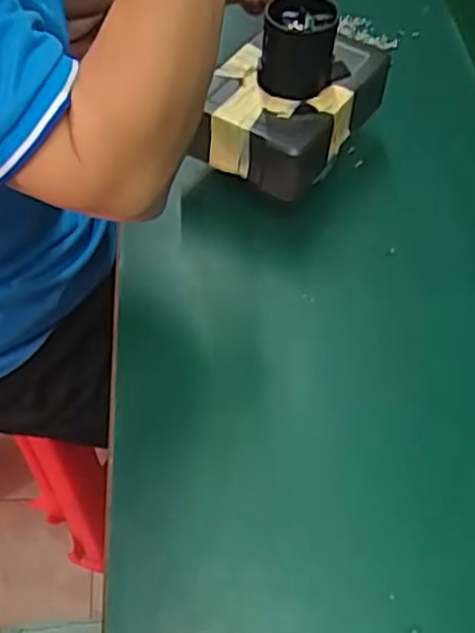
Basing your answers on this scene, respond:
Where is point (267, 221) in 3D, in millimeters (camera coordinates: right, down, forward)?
(23, -76, 576)

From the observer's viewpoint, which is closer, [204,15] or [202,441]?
[204,15]

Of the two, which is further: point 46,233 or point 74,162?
point 46,233

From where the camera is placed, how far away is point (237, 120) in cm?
54.1

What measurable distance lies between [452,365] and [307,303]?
0.377ft

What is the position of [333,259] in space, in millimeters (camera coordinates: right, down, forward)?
(75, -43, 555)

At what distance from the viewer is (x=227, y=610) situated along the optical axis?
37.4 cm

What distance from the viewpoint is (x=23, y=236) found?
61.8 centimetres

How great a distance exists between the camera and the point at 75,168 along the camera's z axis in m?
0.438

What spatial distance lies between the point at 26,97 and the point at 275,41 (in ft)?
0.709

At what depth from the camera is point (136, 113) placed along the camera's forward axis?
1.402 feet

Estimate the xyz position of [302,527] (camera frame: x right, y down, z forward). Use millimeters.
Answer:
(39, 131, 411)

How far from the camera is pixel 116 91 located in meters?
0.421

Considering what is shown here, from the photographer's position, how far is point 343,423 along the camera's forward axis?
0.463 m

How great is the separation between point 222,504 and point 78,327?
34.4 centimetres

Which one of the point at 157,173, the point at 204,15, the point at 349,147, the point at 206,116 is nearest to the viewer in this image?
the point at 204,15

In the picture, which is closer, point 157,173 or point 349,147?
point 157,173

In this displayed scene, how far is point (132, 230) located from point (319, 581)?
12.45 inches

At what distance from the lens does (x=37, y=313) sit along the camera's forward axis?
669mm

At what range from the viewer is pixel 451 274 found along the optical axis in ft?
1.805

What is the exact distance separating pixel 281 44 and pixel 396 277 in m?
0.198

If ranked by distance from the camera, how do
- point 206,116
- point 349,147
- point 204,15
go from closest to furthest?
point 204,15
point 206,116
point 349,147

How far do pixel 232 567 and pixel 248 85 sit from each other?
0.381 metres
